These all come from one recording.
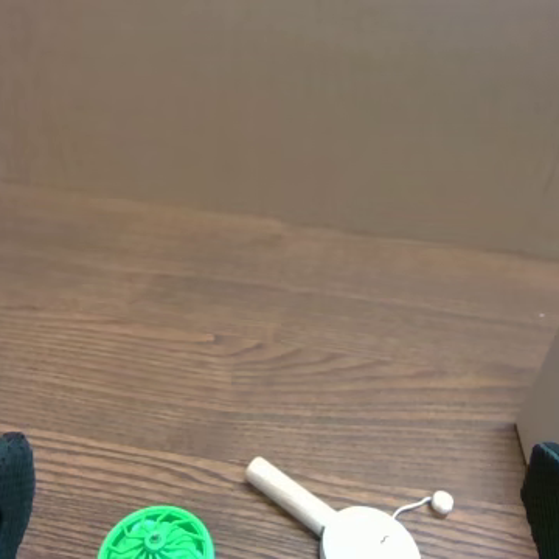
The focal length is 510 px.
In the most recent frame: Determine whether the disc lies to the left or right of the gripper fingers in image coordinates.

left

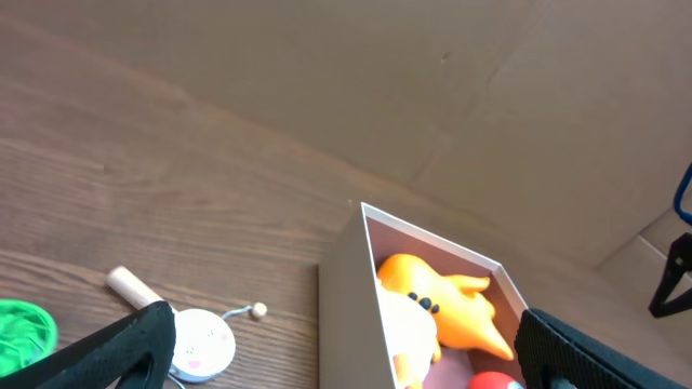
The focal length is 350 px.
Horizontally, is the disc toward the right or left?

left

